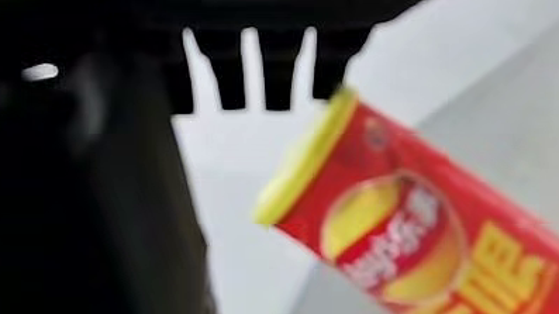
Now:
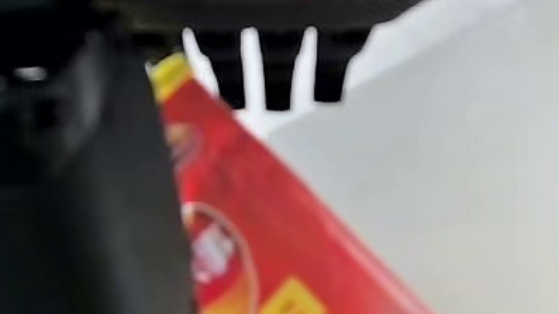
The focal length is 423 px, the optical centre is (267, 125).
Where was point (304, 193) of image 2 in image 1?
[463, 173]
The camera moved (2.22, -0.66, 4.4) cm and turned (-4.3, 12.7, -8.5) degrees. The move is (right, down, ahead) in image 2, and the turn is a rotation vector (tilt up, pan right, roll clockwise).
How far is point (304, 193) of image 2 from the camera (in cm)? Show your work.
Match in image 1: (463, 173)
Lens distortion: small
Corrected for the turn = (463, 173) rotated by (4.3, -12.7, 8.5) degrees = (351, 158)
Parallax in x = 351 − 304 = 47 px
Pixels from centre = 351 − 267 = 84 px
Depth = (focal length × move right − pixels from centre × move ahead) / parallax = (423 × 2.22 − 84 × 4.4) / 47 = (939.06 − 369.6) / 47 = 569.46 / 47 = 12.1 cm
